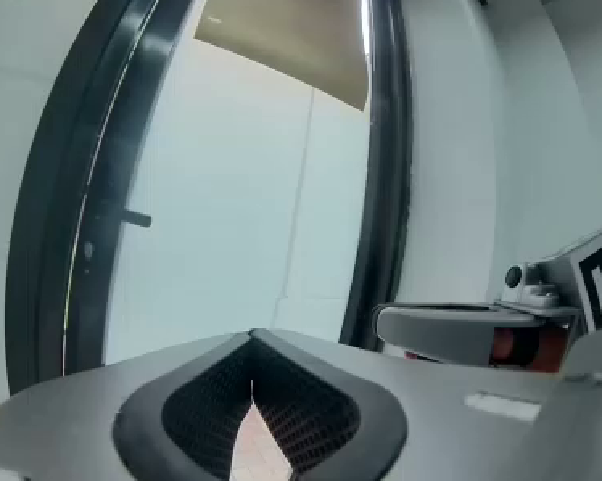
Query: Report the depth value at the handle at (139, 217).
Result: approx. 0.415 m
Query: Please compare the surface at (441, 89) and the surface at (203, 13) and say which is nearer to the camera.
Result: the surface at (203, 13)
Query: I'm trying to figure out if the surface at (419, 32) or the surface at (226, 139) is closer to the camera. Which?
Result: the surface at (226, 139)
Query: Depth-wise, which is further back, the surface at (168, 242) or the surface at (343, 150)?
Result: the surface at (343, 150)
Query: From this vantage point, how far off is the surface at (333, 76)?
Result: approx. 0.633 m
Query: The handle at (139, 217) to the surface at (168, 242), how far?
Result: approx. 0.079 m
